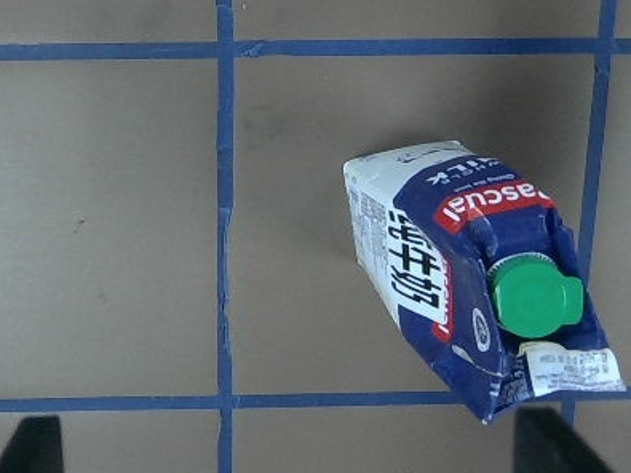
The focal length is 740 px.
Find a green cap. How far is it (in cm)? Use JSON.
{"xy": [535, 299], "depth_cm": 29.3}
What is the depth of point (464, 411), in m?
0.51
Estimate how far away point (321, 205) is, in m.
0.48
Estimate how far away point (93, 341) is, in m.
0.49
